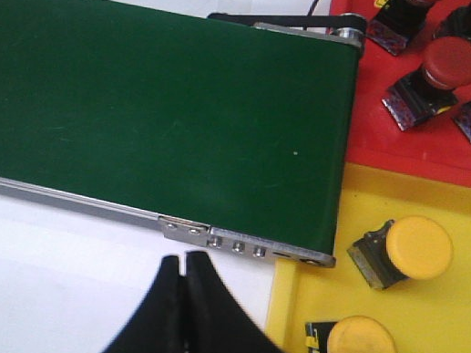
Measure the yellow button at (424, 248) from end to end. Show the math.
Actual size ≈ 3.7 cm
Opposite edges: (386, 248), (452, 248)
Size in pixels = 452 - 386 = 66 px
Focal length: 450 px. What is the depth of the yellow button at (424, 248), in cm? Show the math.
Distance = focal length * actual size / size in pixels = 450 * 3.7 / 66 = 25.2 cm
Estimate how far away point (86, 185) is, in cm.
29.4
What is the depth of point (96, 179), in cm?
29.5
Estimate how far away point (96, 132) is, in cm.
30.6
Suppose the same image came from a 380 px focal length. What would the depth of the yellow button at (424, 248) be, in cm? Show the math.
Distance = focal length * actual size / size in pixels = 380 * 3.7 / 66 = 21.3 cm
